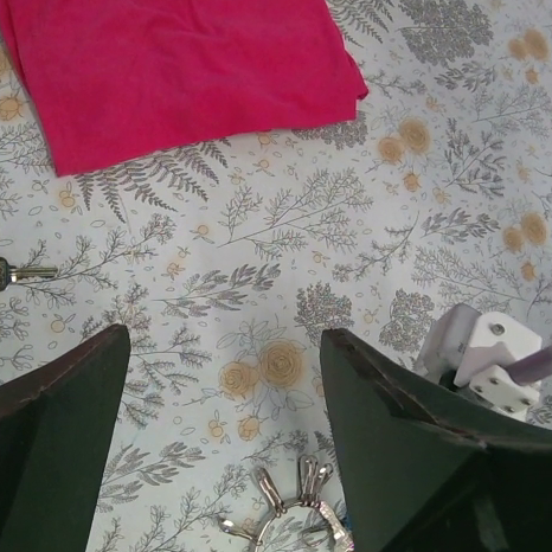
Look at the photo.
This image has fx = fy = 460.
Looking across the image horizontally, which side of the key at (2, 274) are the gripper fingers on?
right
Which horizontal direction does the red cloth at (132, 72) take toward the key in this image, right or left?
left
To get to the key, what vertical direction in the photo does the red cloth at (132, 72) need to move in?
down
